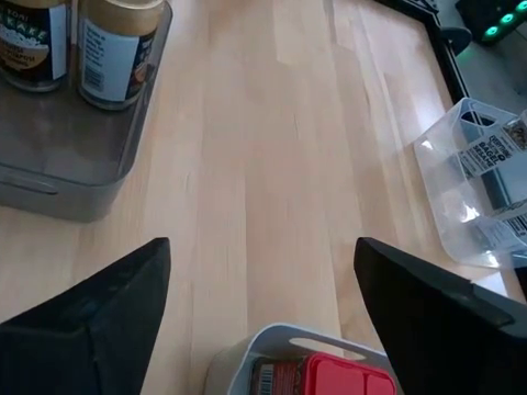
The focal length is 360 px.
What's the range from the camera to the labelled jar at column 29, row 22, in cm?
About 24.4 centimeters
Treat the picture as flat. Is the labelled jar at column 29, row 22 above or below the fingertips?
Above
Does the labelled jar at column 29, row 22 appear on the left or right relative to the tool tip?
Left
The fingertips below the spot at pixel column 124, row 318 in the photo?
No
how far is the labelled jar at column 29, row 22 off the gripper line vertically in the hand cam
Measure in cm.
8.2 centimeters up
